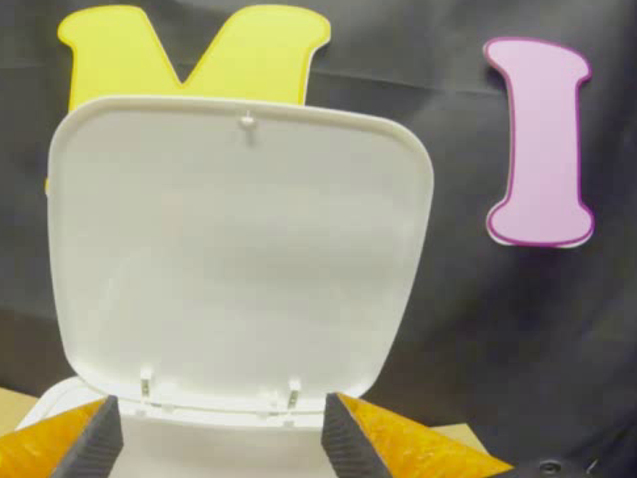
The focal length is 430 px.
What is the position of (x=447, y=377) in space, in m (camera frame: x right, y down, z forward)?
(0.189, 0.218, 0.550)

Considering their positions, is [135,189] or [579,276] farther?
[579,276]

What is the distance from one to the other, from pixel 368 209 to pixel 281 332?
0.272ft

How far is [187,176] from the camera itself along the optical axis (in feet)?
0.584

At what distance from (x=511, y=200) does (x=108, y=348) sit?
0.458 m

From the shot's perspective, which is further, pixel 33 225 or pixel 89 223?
pixel 33 225

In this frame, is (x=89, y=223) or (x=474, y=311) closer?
(x=89, y=223)

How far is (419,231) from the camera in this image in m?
0.202

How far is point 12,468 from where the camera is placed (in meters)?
0.073

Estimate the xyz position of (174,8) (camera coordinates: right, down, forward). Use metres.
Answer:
(-0.161, -0.318, 0.420)

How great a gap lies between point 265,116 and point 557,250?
480 mm

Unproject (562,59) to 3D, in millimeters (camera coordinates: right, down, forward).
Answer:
(340, -253, 442)

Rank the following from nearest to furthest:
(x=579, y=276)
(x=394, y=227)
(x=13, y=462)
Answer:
(x=13, y=462) < (x=394, y=227) < (x=579, y=276)

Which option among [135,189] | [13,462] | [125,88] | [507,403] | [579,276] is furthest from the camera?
[507,403]

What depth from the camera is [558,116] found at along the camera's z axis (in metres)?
0.452

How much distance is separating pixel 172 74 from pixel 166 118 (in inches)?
12.80

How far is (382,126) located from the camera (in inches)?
7.19

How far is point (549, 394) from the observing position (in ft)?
1.870

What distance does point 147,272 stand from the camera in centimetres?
19.1

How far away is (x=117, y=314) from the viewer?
197mm

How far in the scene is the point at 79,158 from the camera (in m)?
0.165

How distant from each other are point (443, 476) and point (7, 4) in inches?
27.85

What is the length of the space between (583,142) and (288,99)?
38.8 cm
